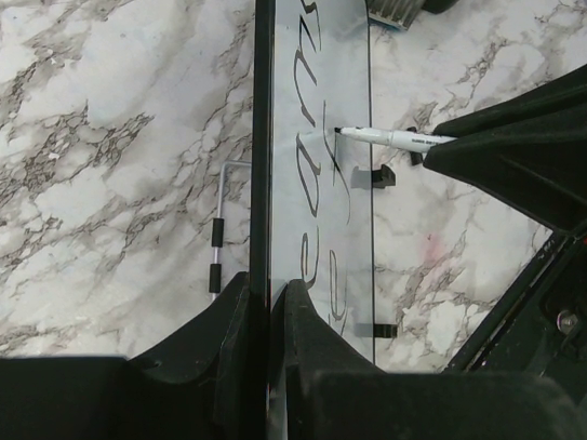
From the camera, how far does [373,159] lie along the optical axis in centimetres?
44.9

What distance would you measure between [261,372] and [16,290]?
0.309 m

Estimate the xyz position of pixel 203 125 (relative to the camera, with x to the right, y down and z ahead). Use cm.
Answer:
(-8.5, -8.8, 39.9)

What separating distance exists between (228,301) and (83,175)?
301mm

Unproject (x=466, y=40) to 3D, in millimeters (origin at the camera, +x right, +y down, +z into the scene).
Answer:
(206, -214, 514)

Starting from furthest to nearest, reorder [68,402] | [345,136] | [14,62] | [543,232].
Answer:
[543,232], [14,62], [345,136], [68,402]

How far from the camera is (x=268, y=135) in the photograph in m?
0.130

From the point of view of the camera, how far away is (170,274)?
368 millimetres

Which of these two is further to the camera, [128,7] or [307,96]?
[128,7]

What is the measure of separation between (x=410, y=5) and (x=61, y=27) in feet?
1.134

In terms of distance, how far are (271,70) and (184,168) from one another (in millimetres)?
268

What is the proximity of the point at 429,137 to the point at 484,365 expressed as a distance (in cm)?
32.7

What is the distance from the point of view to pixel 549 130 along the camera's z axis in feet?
0.591

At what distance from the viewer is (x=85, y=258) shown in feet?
1.150

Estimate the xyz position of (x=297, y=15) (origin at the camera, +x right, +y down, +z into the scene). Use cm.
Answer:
(0.2, -8.1, 17.1)

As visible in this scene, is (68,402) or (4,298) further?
(4,298)

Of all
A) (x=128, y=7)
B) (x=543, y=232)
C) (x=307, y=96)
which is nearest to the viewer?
(x=307, y=96)

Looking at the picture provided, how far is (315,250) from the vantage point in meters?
0.182

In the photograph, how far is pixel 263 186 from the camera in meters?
0.127

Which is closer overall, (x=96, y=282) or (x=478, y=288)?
(x=96, y=282)

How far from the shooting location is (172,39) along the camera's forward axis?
40.5 centimetres

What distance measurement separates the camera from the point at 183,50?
406 millimetres

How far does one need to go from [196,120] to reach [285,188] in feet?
0.924
